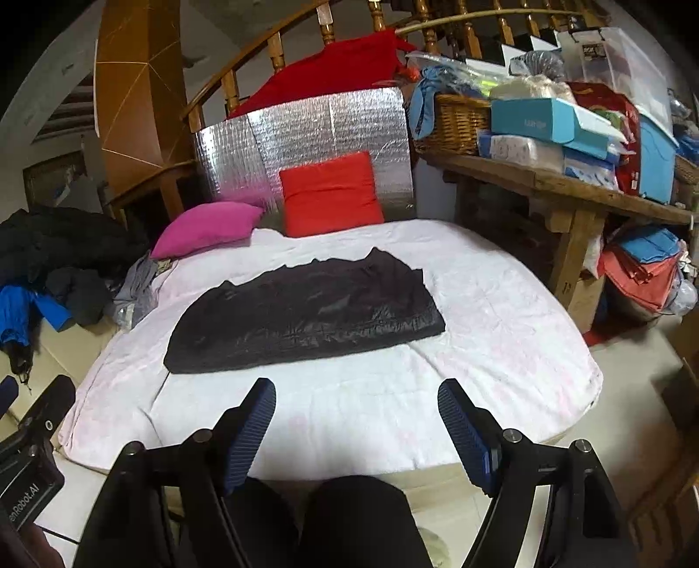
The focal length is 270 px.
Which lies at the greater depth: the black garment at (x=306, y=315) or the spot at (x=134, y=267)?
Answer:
spot at (x=134, y=267)
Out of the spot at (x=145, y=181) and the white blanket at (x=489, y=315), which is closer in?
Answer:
white blanket at (x=489, y=315)
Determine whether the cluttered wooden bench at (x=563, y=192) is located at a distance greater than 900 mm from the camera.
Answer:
no
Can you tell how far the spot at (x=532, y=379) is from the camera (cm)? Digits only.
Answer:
32.8
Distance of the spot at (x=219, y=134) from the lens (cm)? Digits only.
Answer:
91.5
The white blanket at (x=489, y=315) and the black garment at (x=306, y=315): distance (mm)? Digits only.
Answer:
322
